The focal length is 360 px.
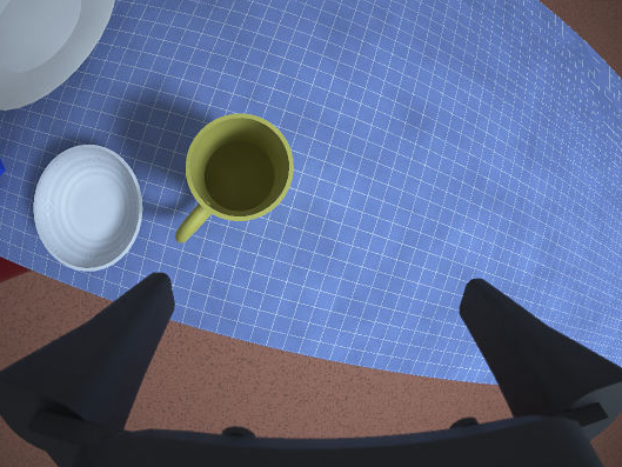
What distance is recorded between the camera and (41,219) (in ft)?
0.862

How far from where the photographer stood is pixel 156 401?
3.459 feet

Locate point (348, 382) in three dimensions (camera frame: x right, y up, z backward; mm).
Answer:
(136, -529, -1185)

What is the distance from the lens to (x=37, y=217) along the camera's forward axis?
257mm

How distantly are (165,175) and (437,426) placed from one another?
1.482 m

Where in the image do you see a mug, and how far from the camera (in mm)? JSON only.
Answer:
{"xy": [236, 171], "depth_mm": 318}

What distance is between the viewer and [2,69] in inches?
9.90

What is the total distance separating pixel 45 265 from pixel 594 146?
73.8cm

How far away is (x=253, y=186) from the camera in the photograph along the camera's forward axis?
0.322 meters

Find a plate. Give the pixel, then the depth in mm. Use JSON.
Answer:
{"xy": [35, 26], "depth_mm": 255}

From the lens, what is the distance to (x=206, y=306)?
32.8cm

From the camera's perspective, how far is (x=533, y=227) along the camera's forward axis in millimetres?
400

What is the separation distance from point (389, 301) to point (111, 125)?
1.093 feet

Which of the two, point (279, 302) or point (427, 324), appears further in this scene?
point (427, 324)

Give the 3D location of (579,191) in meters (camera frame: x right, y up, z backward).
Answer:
(0.391, 0.061, -0.416)

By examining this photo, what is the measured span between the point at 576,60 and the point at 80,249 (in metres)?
0.701

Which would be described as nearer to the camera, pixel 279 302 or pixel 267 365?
pixel 279 302

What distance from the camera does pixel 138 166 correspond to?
30.2cm

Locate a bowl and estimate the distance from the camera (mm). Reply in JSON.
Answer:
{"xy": [87, 207], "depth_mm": 291}

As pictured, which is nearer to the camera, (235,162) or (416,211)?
(235,162)
